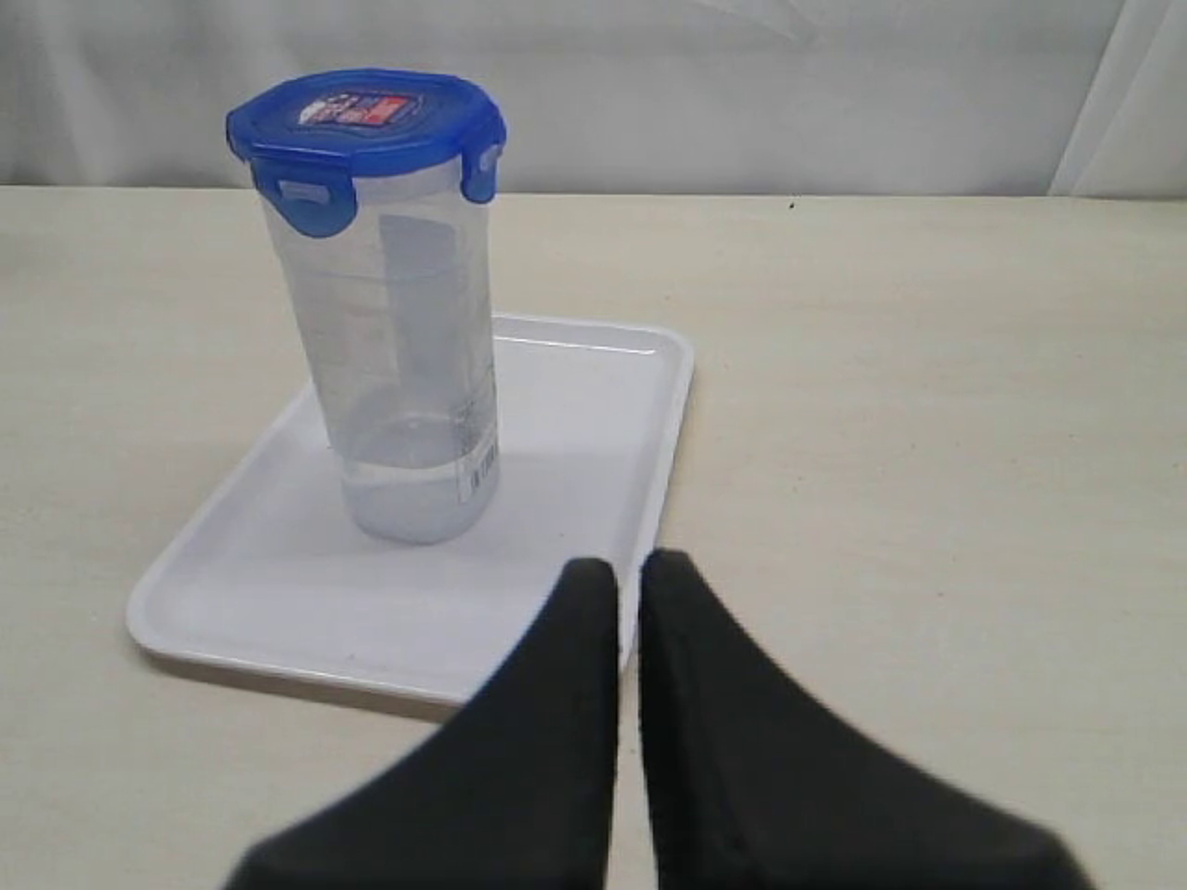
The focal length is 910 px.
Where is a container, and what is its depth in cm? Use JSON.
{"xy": [373, 162], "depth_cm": 27.4}
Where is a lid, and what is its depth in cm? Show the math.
Location: (319, 130)
Endpoints: (253, 170), (501, 116)
Size in pixels = √((501 - 253)² + (170 - 116)²) = 254 px
Actual size ≈ 8.1 cm
Depth = focal length · actual size / size in pixels = 910 · 8.1 / 254 = 29.0 cm
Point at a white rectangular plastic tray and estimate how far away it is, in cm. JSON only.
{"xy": [269, 584], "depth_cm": 37.2}
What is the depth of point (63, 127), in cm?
69.2
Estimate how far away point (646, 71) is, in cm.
65.5
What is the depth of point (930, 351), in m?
0.520
